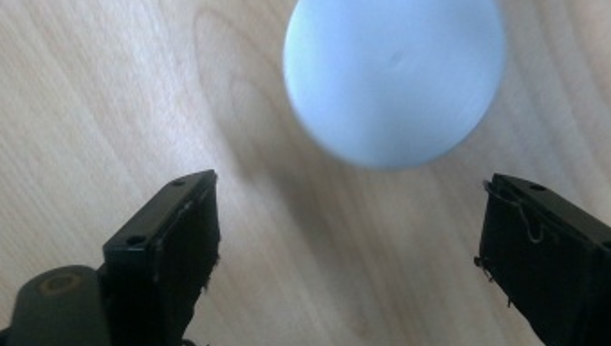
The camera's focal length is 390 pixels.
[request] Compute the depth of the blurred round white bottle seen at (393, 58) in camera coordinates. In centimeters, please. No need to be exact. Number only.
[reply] 7
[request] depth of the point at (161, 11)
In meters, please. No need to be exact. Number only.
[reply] 0.12
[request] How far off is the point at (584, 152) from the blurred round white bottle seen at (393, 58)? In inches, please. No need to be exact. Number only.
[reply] 4
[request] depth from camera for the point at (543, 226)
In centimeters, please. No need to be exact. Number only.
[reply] 8
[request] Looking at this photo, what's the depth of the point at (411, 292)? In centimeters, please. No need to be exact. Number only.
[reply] 14
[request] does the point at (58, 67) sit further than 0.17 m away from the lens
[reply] nope
